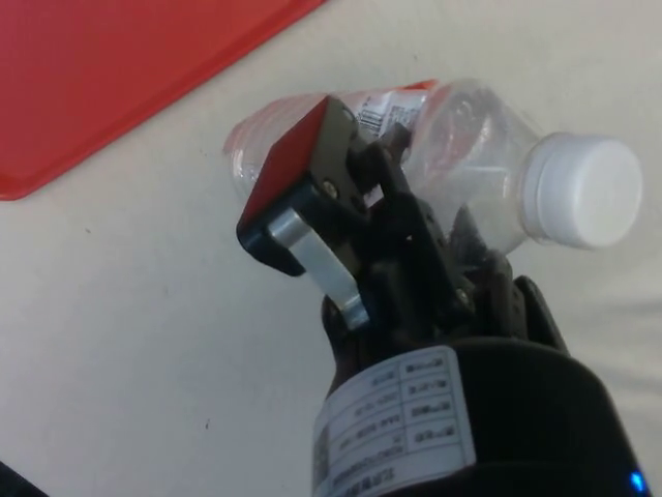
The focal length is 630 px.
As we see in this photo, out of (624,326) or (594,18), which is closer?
(594,18)

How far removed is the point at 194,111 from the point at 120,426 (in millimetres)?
361

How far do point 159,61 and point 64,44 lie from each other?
6.6cm

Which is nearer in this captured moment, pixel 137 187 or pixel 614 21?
pixel 614 21

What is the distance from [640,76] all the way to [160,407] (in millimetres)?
525

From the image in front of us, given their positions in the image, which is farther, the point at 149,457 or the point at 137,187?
the point at 149,457

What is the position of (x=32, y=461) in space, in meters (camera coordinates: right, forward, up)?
(-0.326, 0.689, -0.219)

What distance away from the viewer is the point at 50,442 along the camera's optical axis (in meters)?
0.673

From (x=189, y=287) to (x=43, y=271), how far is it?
12.5cm

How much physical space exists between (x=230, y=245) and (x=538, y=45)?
0.941 ft

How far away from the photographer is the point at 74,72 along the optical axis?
455mm

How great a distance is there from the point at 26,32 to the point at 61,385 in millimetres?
344

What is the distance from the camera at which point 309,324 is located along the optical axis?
23.20 inches

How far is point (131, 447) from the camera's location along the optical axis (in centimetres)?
68.1

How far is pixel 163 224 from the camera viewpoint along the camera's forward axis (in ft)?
1.731

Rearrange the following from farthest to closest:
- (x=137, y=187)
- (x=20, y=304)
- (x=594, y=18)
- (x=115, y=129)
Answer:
(x=20, y=304)
(x=137, y=187)
(x=115, y=129)
(x=594, y=18)

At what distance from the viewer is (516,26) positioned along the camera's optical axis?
440 millimetres

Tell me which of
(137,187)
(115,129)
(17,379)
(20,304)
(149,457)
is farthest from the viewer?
(149,457)

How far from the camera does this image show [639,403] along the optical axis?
0.641 m

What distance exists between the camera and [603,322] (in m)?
0.585

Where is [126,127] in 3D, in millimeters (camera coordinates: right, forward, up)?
(-154, 473, 99)

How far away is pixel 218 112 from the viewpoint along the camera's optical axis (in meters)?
0.475

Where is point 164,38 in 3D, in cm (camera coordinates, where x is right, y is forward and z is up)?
(-11.7, 44.2, 15.4)
